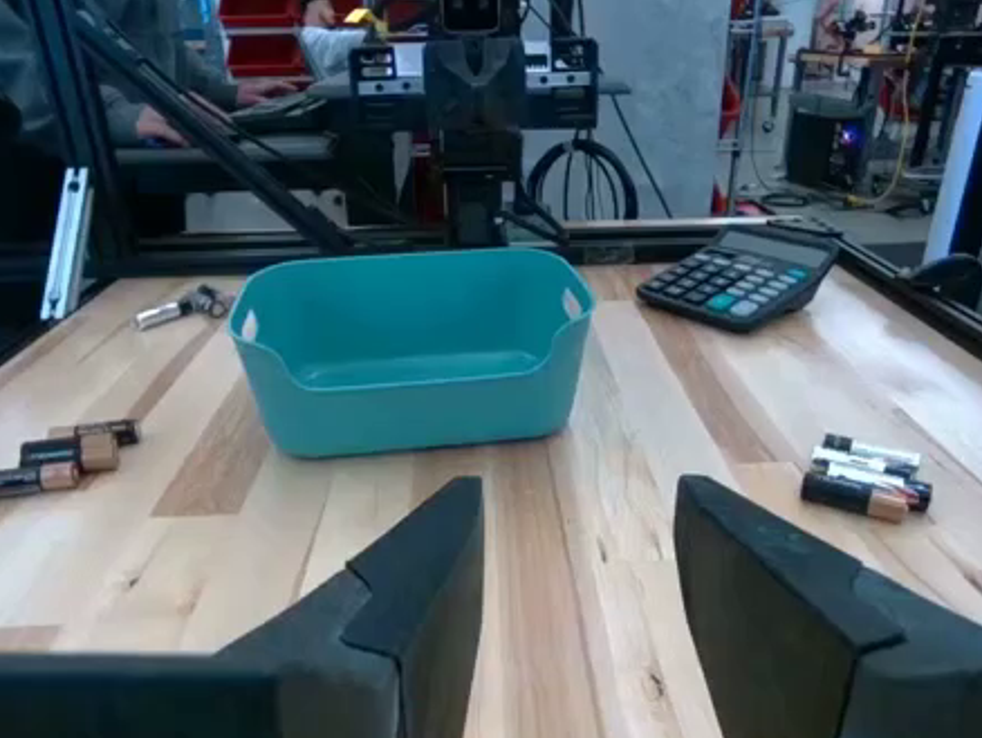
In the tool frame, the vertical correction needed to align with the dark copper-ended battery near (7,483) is 12.6 cm down.
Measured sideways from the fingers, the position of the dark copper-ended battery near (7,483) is 27.6 cm left.
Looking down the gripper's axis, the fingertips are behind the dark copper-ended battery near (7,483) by 24.7 cm.
